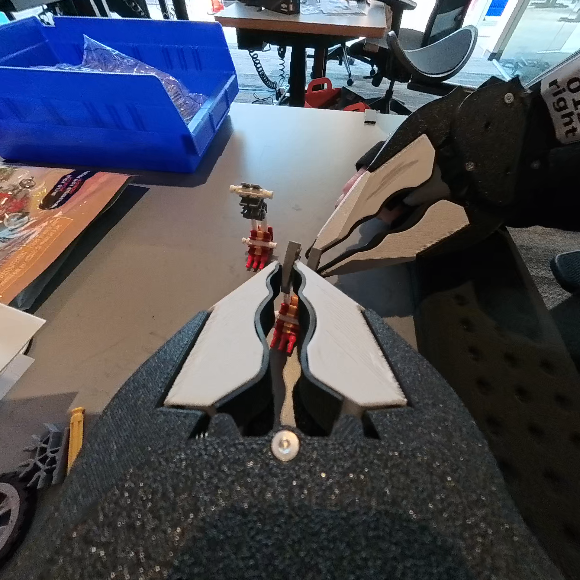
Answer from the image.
Give me the depth of the wheel @ (12, 514). Answer in cm.
12.8 cm
In this picture, how far from the camera is the point at (101, 351), in cm?
18.5 cm
Is the blue bin @ (125, 125) more distant from the camera than 50 cm? Answer yes or no.
no
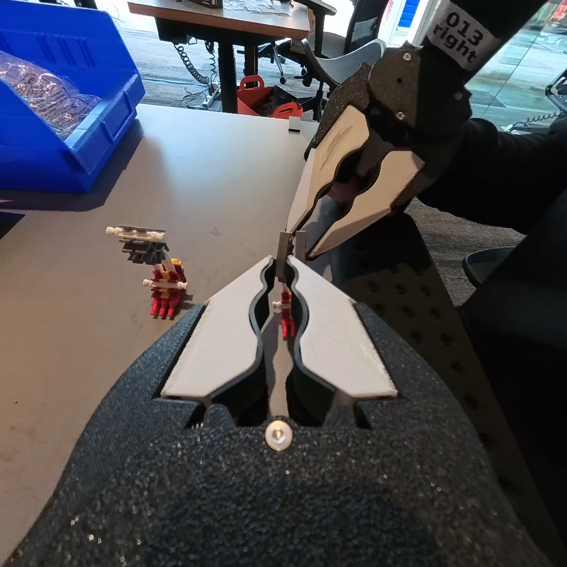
Give me the depth of the grey table @ (214, 184). Answer in cm.
28.7 cm
In this picture, how far from the camera is the blue bin @ (61, 122), in cm?
25.5 cm
Is the point at (221, 76) more distant from the camera than 280 cm? Answer yes or no.
no
